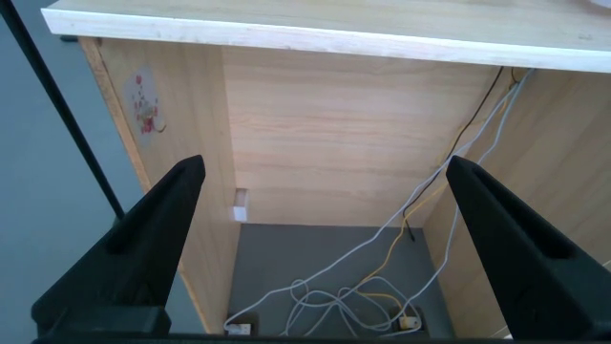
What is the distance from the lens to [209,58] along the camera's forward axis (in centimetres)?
65.3

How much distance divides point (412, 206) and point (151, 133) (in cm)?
106.4

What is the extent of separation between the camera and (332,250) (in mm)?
1244

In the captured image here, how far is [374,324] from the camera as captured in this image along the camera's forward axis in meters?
1.101

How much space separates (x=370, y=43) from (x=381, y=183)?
94.3cm

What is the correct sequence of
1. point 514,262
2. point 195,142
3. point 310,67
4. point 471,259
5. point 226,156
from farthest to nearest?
1. point 471,259
2. point 226,156
3. point 310,67
4. point 195,142
5. point 514,262

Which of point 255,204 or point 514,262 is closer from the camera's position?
point 514,262

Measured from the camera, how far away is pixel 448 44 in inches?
9.37

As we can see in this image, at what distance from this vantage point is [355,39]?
23.3 cm

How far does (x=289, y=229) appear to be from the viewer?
4.214 ft

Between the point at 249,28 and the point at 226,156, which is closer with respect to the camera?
the point at 249,28

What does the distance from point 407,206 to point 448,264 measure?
0.245m

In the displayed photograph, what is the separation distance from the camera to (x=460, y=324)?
109.5 centimetres

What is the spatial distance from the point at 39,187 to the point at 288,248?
0.973m

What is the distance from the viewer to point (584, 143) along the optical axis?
2.233 feet

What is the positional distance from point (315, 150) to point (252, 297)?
1.798 feet

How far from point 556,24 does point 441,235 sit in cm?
100.7

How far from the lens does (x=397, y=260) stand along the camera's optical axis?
4.092ft

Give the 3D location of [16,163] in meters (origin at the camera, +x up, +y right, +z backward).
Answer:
(0.092, -1.161, -1.259)

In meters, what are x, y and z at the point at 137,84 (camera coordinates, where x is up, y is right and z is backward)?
(0.101, -0.171, -0.315)

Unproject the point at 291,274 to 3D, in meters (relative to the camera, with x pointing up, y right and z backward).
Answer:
(-0.324, -0.069, -1.174)

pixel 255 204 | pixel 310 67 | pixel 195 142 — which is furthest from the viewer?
pixel 255 204
